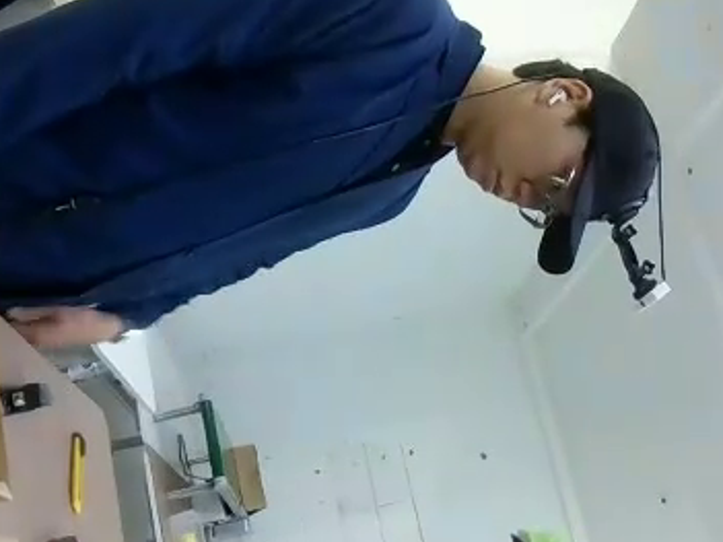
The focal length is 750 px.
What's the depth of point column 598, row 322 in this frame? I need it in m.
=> It's roughly 3.232 metres from the lens.
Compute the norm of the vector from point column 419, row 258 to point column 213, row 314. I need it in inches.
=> My estimate is 41.3 inches.
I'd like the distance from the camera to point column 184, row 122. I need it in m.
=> Close to 0.745 metres.
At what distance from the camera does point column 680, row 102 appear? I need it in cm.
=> Approximately 257.0 centimetres.
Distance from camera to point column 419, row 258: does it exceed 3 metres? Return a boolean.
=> true
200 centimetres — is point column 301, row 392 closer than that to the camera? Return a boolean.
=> false
